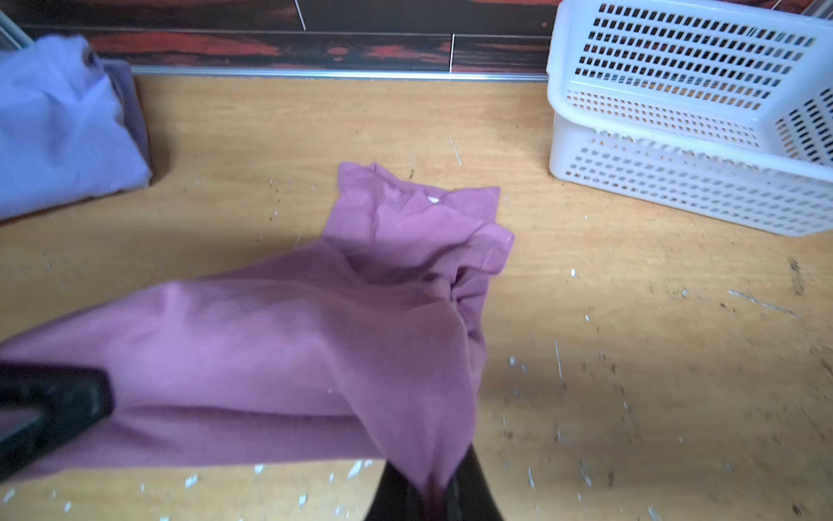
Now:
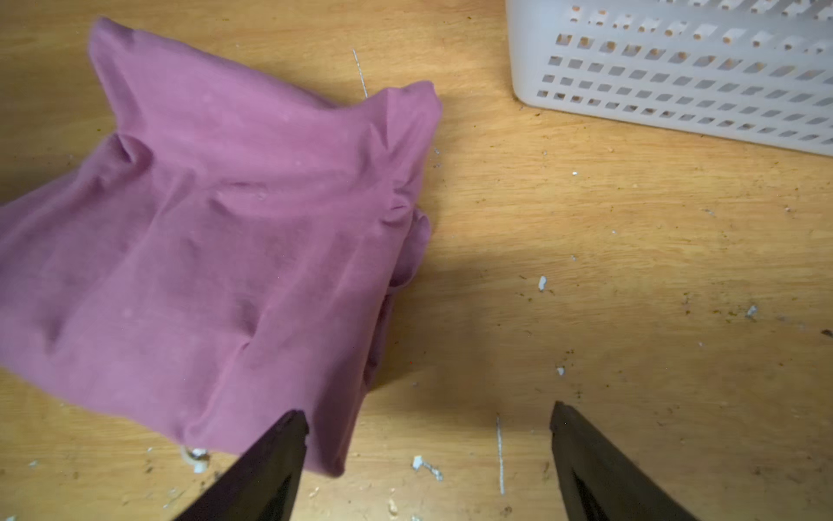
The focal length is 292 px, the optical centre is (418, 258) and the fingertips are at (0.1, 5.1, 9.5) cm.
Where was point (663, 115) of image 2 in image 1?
[631, 190]
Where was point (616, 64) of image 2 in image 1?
[608, 163]
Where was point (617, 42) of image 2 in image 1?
[610, 154]
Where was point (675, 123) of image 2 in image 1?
[638, 195]
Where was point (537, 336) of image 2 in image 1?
[573, 299]
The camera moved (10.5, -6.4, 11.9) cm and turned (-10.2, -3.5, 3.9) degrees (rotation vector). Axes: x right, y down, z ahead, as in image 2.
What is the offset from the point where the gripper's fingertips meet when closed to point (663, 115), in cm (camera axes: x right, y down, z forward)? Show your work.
Same point in image 1: (631, 190)
Lens distortion: small
With the camera's turn undone = (631, 190) rotated by (10.2, 3.5, -3.9) degrees = (668, 110)
Shift in x = 668 - 663 = 5 px, too small to triangulate
Depth by eye ≈ 17.8 cm
Right of the camera ≈ 15.0 cm
Down from the camera ≈ -8.2 cm
Offset = (right, down, depth) - fingertips = (15.0, -8.2, 17.8) - (0.1, 5.1, 9.5) = (14.9, -13.3, 8.3) cm
Between the fingers? no
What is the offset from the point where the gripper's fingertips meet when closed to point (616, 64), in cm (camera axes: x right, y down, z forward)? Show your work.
Same point in image 1: (608, 163)
Lens distortion: small
With the camera's turn undone = (608, 163) rotated by (10.2, 3.5, -3.9) degrees = (643, 80)
Shift in x = 643 - 616 = 27 px
Pixels from centre = 643 - 418 = 225 px
Depth = (focal length * move right - pixels from centre * move ahead) / shift = (292 * 10.5 - 225 * 11.9) / 27 = (3066 - 2677.5) / 27 = 388.5 / 27 = 14.4 cm
Right of the camera ≈ 9.8 cm
Down from the camera ≈ -9.0 cm
Offset = (right, down, depth) - fingertips = (9.8, -9.0, 14.4) - (0.1, 5.1, 9.5) = (9.7, -14.1, 4.9) cm
Between the fingers? no
